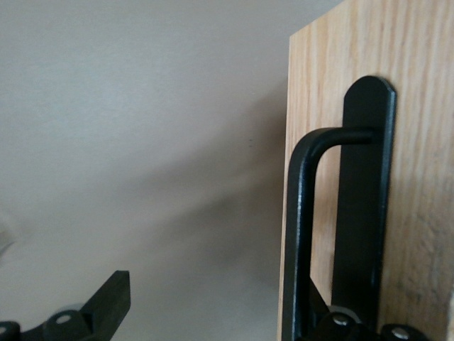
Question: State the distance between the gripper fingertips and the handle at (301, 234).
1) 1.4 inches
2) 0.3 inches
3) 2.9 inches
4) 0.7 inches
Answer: 3

